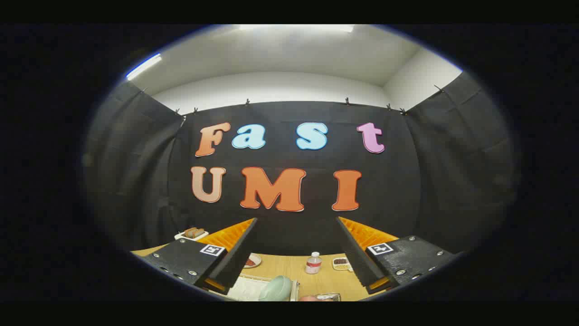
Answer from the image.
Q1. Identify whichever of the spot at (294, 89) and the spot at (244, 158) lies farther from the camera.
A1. spot at (294, 89)

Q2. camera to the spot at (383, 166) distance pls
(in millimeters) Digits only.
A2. 825

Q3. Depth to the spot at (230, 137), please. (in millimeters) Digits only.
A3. 913

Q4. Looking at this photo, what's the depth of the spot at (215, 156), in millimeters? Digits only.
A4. 887

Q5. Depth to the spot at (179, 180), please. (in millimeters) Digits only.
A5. 856

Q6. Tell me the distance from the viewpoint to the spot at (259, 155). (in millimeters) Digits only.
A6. 869

